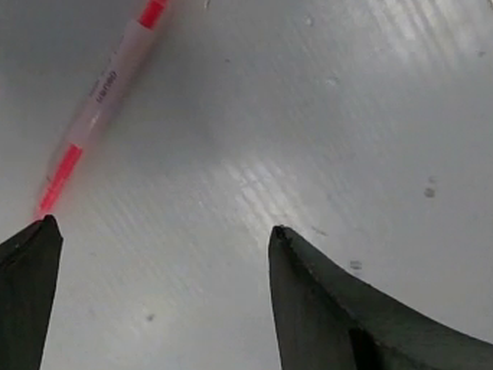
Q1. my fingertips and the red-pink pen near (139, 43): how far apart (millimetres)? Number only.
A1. 75

